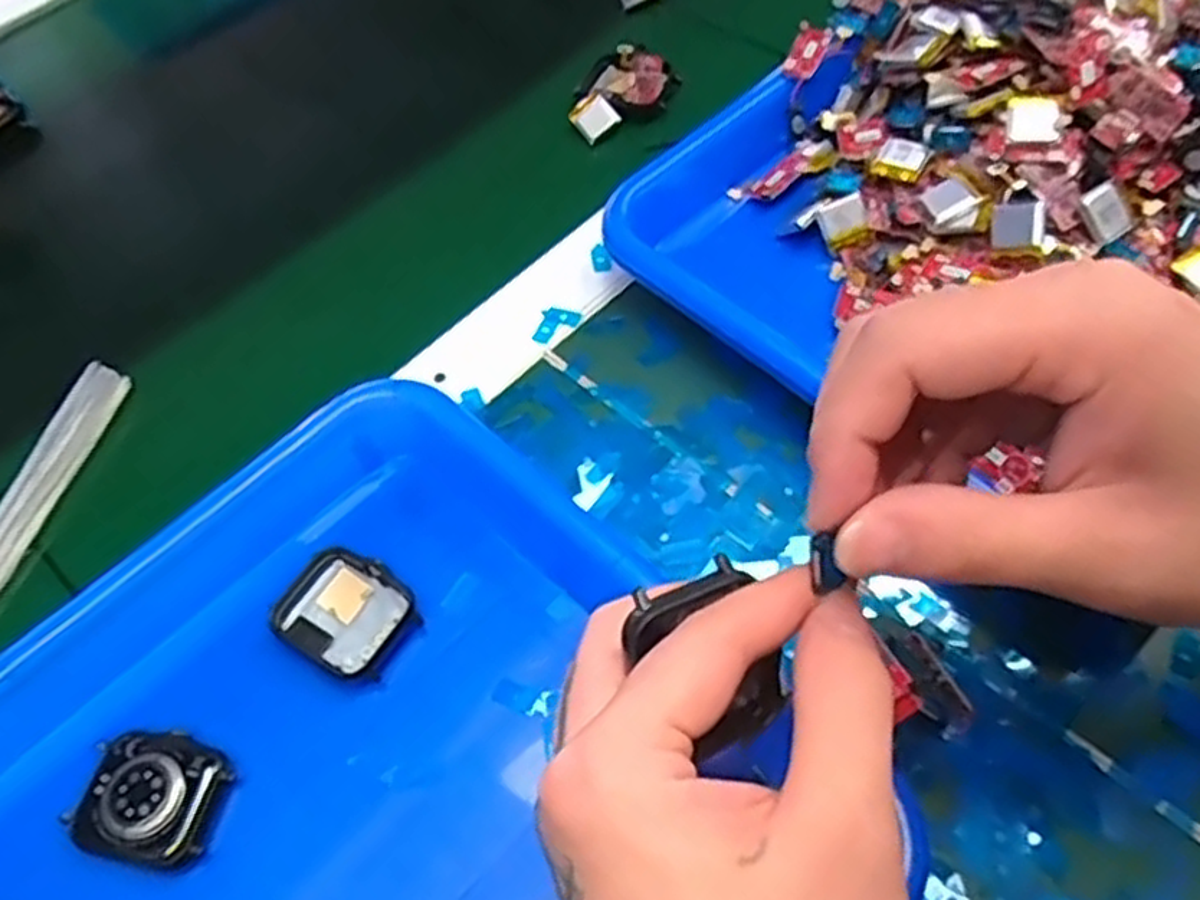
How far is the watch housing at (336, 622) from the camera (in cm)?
32.4
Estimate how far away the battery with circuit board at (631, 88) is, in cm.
47.4
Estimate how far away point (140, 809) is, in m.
0.288
